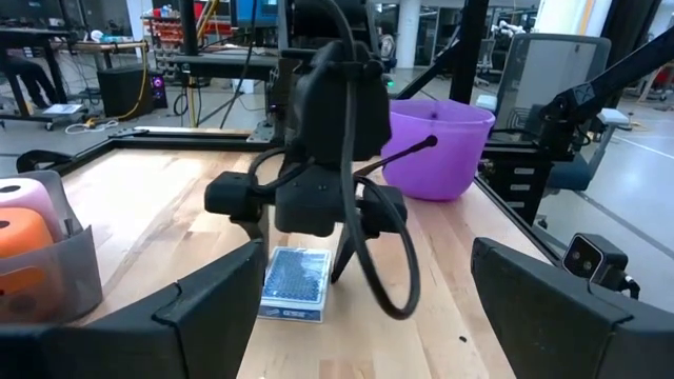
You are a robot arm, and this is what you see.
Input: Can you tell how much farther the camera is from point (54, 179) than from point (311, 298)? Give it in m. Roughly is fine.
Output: 0.07
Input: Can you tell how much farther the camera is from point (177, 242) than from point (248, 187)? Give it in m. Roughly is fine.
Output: 0.13
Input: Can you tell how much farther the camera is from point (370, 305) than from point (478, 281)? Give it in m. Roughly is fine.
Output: 0.23
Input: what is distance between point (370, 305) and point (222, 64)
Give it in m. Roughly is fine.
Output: 1.09
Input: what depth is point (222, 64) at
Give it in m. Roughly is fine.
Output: 1.17
